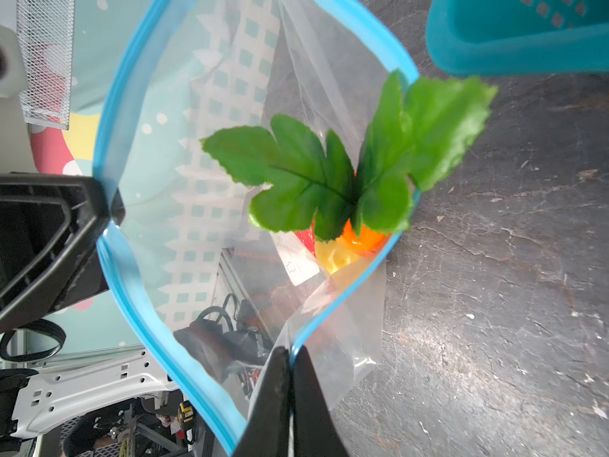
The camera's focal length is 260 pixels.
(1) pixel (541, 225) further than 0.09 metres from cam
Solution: yes
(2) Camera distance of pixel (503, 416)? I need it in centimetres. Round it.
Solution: Depth: 19 centimetres.
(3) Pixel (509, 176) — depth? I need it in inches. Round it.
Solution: About 8 inches.
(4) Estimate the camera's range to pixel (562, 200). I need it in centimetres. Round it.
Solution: It's roughly 17 centimetres from the lens.
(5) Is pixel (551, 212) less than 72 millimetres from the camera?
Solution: no
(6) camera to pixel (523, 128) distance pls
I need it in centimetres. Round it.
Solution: I'd estimate 19 centimetres.
